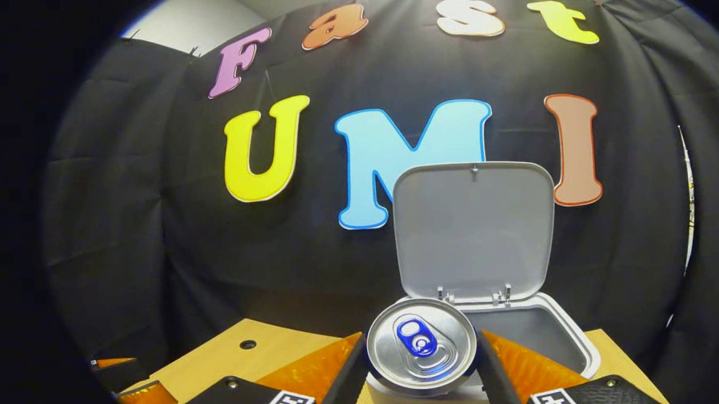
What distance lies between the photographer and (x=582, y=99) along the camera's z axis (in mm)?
378

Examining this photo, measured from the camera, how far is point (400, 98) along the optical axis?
0.524 metres

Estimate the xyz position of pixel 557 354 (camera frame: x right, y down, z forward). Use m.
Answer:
(0.205, 0.187, 0.163)

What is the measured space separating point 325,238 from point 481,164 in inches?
16.91

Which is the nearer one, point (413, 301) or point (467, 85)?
point (413, 301)

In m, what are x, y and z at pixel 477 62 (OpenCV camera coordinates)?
(0.243, -0.385, 0.468)

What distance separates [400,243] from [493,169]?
0.492 feet

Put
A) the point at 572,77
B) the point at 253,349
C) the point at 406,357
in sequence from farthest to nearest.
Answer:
the point at 253,349 > the point at 572,77 > the point at 406,357

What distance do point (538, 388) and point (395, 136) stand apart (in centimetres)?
52.5

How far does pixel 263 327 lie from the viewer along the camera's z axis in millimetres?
713

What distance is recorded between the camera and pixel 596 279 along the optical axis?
0.398 m

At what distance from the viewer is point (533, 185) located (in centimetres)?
23.6

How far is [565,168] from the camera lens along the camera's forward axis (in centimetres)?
41.0

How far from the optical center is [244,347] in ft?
1.886

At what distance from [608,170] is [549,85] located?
0.273 meters

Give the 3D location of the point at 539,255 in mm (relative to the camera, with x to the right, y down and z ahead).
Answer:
(219, 71, 249)

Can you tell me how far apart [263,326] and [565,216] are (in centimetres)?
95.8

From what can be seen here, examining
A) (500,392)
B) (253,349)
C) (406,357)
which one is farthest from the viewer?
(253,349)

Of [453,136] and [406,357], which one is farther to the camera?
[453,136]

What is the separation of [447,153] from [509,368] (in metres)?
0.461

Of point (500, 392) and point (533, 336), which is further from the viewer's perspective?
point (533, 336)

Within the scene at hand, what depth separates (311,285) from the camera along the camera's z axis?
626 millimetres

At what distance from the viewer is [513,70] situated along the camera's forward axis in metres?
0.439
